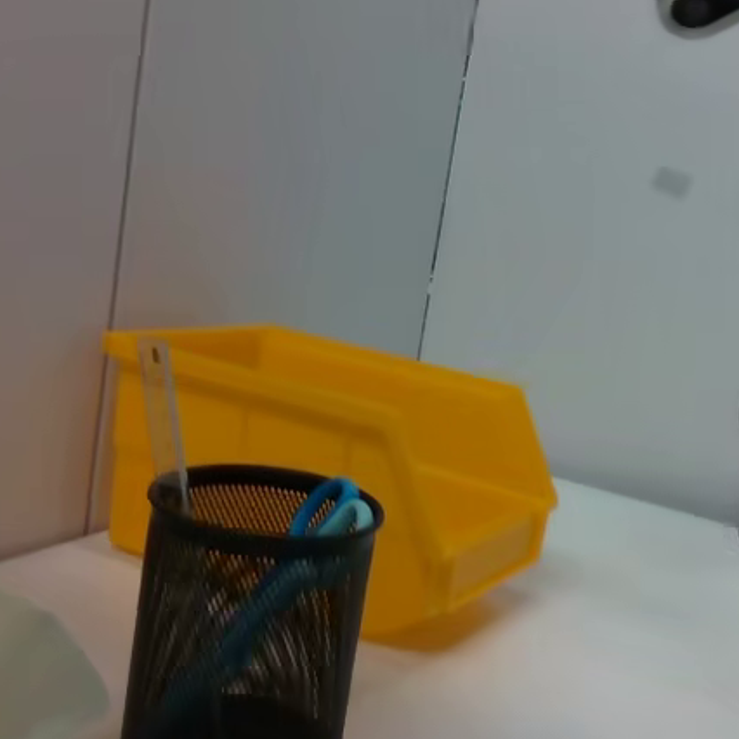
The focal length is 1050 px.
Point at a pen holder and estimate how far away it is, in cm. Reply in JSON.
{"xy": [250, 640], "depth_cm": 34.9}
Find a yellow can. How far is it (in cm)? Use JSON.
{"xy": [389, 467], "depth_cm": 48.7}
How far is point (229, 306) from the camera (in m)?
0.680
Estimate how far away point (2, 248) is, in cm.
51.0
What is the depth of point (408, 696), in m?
0.470
